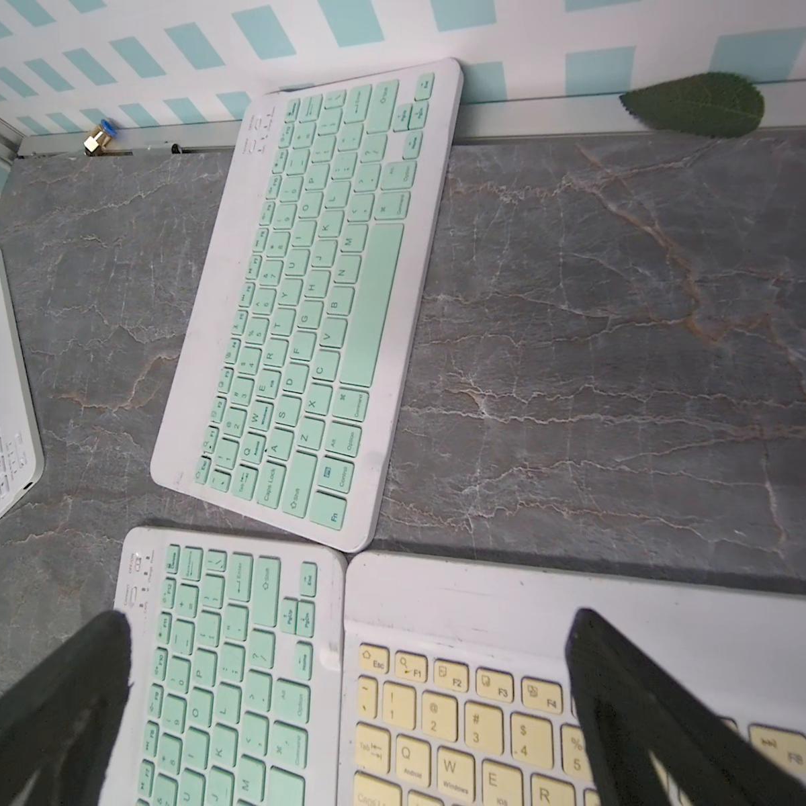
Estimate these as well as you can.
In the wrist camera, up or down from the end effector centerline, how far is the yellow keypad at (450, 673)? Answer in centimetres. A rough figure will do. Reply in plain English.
Looking through the wrist camera, the vertical separation between the gripper's forward line and the yellow keypad at (450, 673) is 9 cm down.
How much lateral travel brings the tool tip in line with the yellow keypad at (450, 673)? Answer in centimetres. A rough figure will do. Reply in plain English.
The sideways correction needed to align the end effector with the yellow keypad at (450, 673) is 4 cm right.
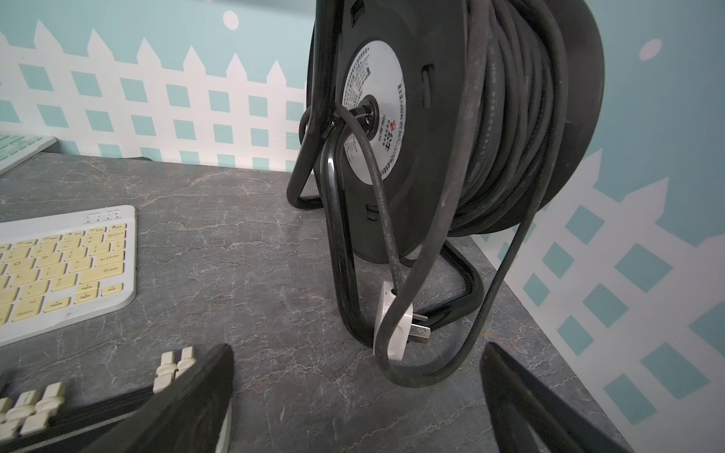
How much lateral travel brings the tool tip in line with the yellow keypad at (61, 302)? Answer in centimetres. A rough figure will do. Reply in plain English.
The sideways correction needed to align the end effector with the yellow keypad at (61, 302) is 24 cm left.
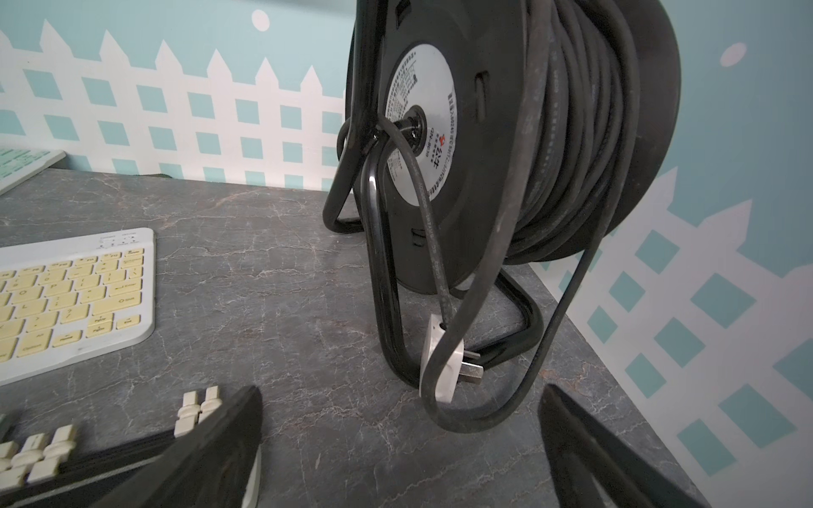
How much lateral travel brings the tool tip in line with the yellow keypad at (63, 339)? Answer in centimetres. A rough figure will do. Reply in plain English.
The sideways correction needed to align the end effector with the yellow keypad at (63, 339) is 25 cm left.
